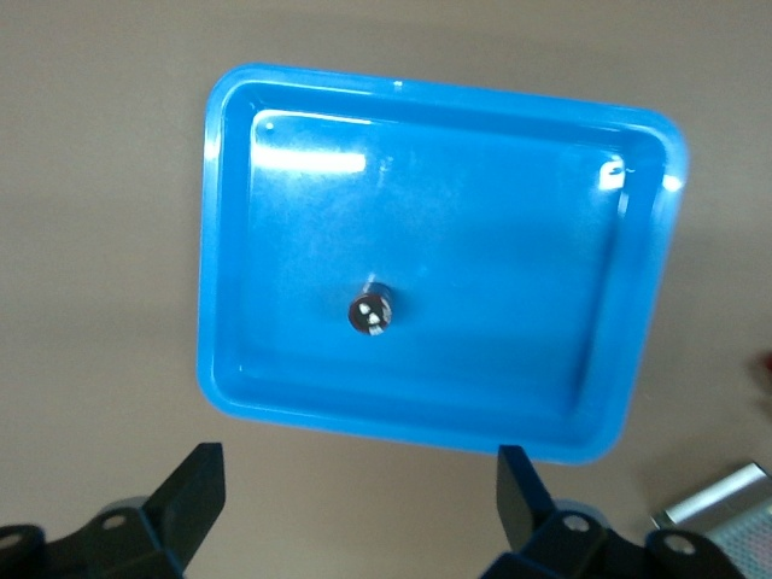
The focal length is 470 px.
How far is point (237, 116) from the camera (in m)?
0.337
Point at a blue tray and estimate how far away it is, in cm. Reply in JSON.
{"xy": [510, 216], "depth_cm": 35.7}
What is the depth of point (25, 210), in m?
0.374
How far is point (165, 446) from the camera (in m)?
0.414
